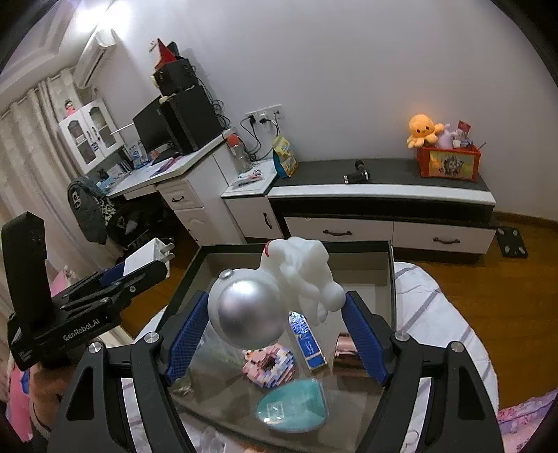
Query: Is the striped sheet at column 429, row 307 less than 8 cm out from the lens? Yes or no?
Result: No
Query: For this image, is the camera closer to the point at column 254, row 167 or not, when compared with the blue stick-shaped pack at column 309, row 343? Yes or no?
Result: No
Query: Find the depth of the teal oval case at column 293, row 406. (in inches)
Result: 5.9
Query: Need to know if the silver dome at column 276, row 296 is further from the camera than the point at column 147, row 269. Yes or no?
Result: No
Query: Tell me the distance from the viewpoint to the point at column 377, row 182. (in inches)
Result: 35.8
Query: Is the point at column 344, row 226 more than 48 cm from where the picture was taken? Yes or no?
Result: Yes
